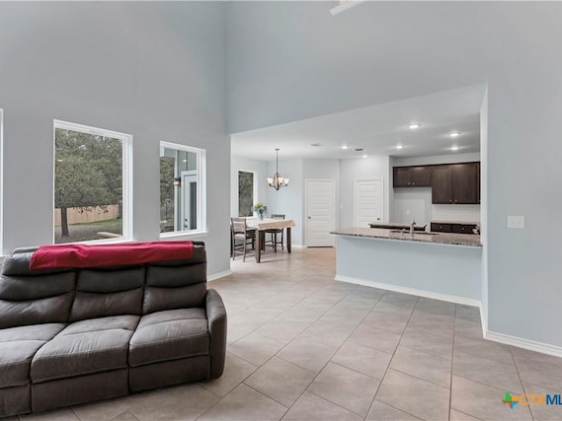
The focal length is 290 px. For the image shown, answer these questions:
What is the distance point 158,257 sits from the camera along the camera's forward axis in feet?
8.82

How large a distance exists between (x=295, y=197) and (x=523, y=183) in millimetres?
5966

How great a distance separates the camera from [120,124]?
371 cm

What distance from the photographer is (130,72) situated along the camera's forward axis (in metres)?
3.78

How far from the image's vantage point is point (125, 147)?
3.90 meters

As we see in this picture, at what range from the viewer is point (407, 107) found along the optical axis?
151 inches

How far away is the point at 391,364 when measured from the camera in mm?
2430

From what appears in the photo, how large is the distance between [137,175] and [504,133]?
4.29 metres

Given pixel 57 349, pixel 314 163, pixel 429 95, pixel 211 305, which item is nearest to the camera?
pixel 57 349

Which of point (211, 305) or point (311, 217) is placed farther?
point (311, 217)

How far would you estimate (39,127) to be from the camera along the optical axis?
117 inches

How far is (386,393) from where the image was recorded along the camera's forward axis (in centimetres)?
205

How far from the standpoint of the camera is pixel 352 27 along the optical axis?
3819 millimetres

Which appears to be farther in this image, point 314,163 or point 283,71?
point 314,163

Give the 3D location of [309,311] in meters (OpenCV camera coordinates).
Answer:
(0.35, 1.25, 3.58)

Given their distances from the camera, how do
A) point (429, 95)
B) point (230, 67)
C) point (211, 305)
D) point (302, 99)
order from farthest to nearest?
1. point (230, 67)
2. point (302, 99)
3. point (429, 95)
4. point (211, 305)

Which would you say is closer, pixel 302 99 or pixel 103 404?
pixel 103 404

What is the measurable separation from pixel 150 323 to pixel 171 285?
0.50 metres

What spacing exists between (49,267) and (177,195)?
267 centimetres

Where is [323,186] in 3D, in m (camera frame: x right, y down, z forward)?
(1.24, -0.70, 8.49)

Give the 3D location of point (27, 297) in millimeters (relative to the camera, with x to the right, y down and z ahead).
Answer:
(-2064, 706, 2247)

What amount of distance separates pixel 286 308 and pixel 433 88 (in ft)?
10.3

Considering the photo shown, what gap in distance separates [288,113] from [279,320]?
3019 millimetres
